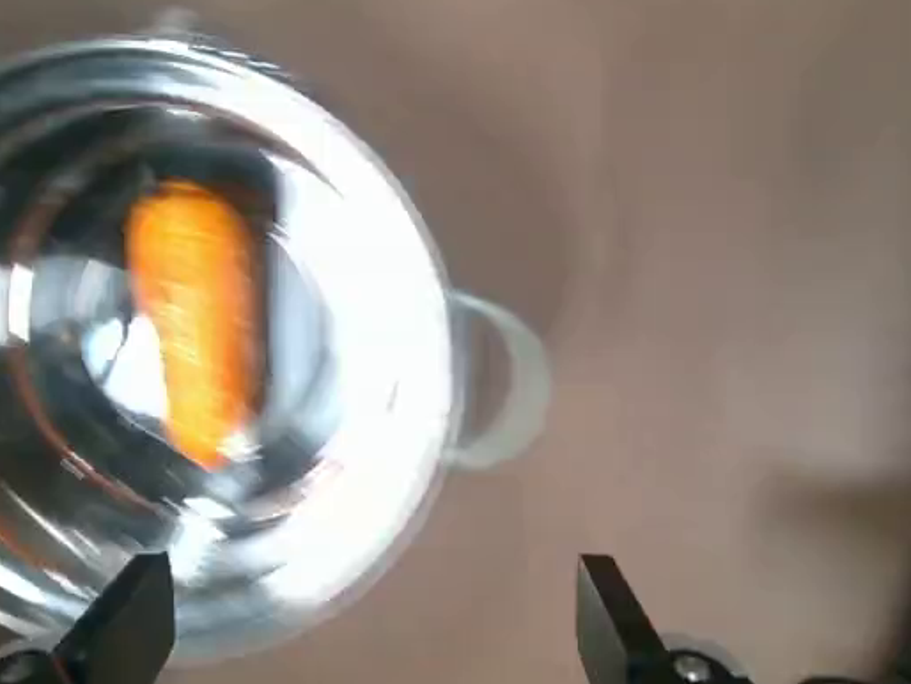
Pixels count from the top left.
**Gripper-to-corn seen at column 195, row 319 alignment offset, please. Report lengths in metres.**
left 0.097 meters and up 0.035 meters

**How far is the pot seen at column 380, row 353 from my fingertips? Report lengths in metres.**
0.195 meters

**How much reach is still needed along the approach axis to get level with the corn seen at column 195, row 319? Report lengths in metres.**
0.173 meters

